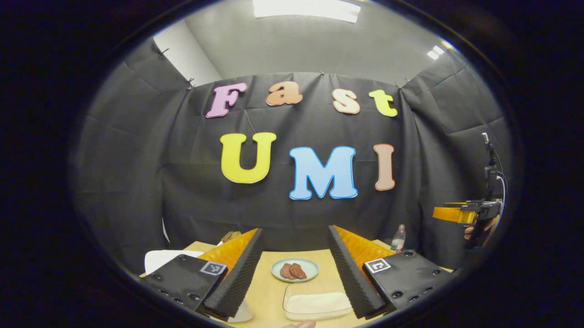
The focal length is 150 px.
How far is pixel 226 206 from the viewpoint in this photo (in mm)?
781

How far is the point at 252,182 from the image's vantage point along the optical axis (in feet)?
2.635

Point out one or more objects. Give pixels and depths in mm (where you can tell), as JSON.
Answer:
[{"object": "small plate", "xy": [294, 270], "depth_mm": 516}, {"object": "bottle", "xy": [398, 238], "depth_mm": 469}, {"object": "tabletop", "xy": [269, 292]}]

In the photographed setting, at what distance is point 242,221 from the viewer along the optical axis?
2.531ft

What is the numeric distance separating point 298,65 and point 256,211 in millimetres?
2412

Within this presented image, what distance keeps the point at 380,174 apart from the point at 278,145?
25.50 inches

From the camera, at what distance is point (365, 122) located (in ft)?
2.730

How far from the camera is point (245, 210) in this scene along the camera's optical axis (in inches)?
30.76

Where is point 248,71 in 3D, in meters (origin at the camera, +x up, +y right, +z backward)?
(1.890, -0.743, -1.955)

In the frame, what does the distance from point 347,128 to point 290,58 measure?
74.03 inches

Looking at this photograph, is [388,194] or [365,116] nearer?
[388,194]

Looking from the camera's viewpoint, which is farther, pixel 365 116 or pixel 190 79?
pixel 190 79

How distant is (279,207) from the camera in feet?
2.571

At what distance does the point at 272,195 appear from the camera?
79.3 centimetres

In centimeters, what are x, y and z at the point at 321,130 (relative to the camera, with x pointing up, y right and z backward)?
(24.7, 18.2, -84.4)

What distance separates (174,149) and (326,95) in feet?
3.869

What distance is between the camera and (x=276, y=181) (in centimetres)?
80.4
